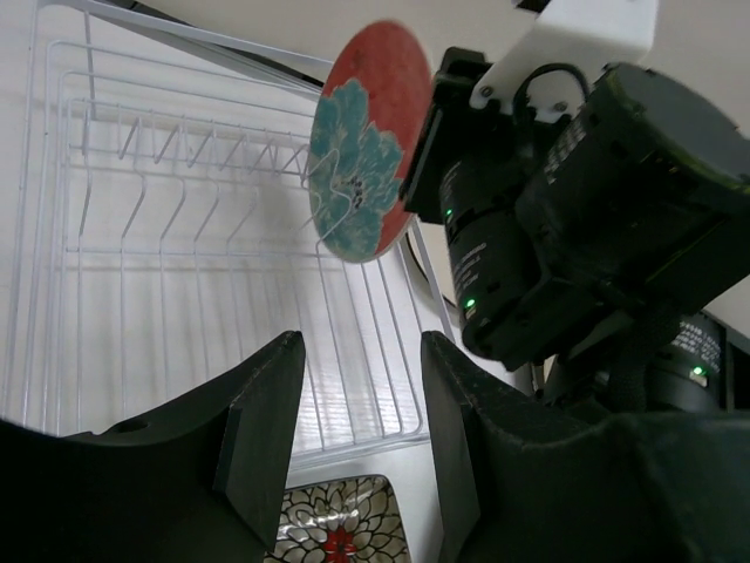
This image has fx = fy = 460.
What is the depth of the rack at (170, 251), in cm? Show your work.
True size: about 37.6 cm
Edges: (18, 215), (408, 268)
Size in the image = sqrt((408 - 18)^2 + (268 - 215)^2) = 394 px
Depth = focal length * true size / size in the image = 460 * 37.6 / 394 = 43.9 cm
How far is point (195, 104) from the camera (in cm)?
51.8
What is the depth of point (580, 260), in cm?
15.6
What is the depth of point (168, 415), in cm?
7.9
